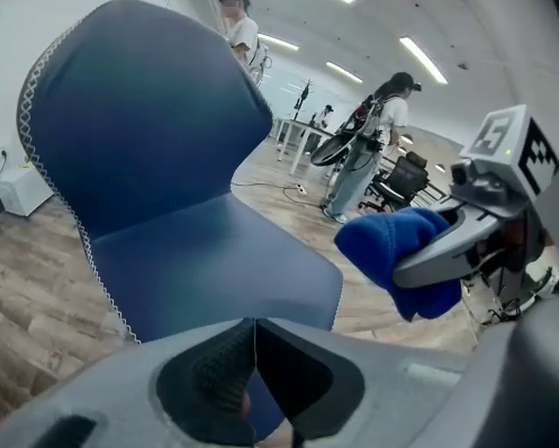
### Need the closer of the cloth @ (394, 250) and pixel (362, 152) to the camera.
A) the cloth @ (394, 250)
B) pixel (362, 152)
A) the cloth @ (394, 250)

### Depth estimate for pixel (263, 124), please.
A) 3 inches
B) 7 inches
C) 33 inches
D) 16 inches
D) 16 inches

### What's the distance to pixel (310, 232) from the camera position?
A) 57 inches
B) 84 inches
A) 57 inches

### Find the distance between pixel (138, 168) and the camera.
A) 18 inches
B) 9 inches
B) 9 inches

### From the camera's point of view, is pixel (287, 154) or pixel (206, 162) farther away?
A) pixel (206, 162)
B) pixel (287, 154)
B) pixel (287, 154)

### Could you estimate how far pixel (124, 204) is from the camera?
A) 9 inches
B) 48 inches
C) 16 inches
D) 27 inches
A) 9 inches

